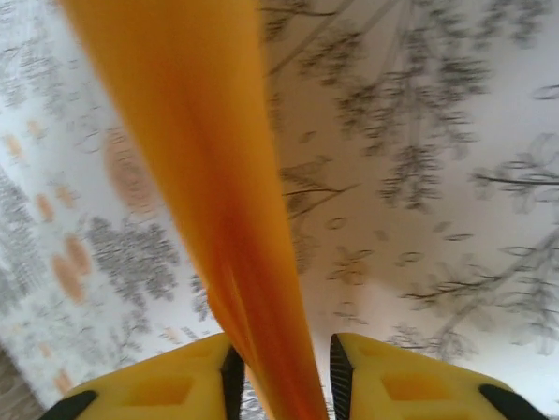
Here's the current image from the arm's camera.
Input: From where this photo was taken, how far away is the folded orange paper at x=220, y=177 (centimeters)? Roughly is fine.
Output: Around 11 centimeters.
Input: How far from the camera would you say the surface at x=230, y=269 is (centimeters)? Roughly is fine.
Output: Around 11 centimeters.
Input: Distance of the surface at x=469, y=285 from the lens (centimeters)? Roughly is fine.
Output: That's 9 centimeters.
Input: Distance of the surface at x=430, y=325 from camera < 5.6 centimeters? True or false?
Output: False
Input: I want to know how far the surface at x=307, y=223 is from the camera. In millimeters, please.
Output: 119 millimeters.
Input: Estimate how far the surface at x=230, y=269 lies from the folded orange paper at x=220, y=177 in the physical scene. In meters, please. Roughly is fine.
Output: ~0.03 meters
